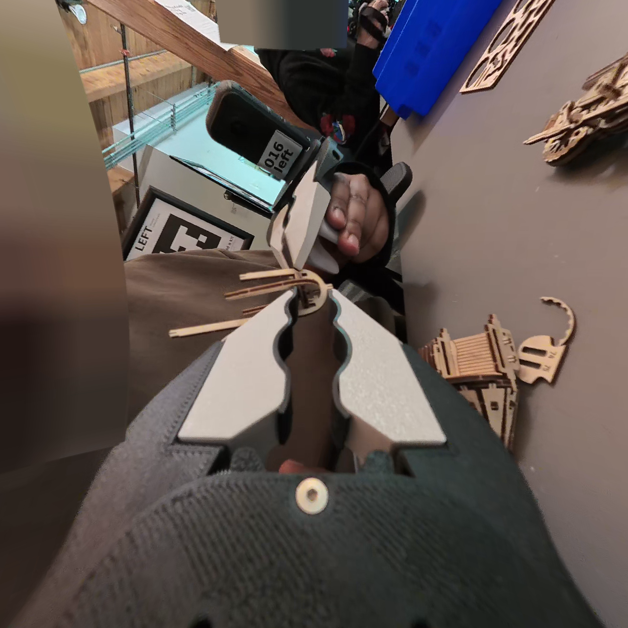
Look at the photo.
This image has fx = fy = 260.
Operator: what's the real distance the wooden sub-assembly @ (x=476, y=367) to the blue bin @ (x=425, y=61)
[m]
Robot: 0.489 m
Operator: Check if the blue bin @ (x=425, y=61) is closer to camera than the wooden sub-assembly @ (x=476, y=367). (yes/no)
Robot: No
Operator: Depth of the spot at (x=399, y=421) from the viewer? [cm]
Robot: 6.8 cm
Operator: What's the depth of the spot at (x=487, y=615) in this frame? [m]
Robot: 0.037 m
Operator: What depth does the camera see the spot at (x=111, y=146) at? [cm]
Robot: 334.9 cm
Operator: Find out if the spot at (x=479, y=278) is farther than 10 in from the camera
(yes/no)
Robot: No
